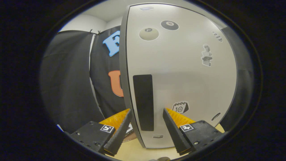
Q1. Would you say the shoe cabinet door at 178,67 or the black handle strip at 143,101 is farther from the camera?
(A) the black handle strip
(B) the shoe cabinet door
A1. A

Q2. Which is nearer in depth, the surface at 108,109 or the surface at 203,79?
(A) the surface at 108,109
(B) the surface at 203,79
A2. B

Q3. Tell me how far into the scene the surface at 118,93 sits, measured from the camera.
(A) 69.6 centimetres
(B) 32.7 centimetres
A3. A

Q4. Who is nearer to the camera, the surface at 179,86 or the surface at 101,111?
(A) the surface at 179,86
(B) the surface at 101,111
A4. A

Q5. what is distance between the surface at 108,109 and the surface at 179,86
(A) 52.8 centimetres
(B) 88.6 centimetres
A5. B

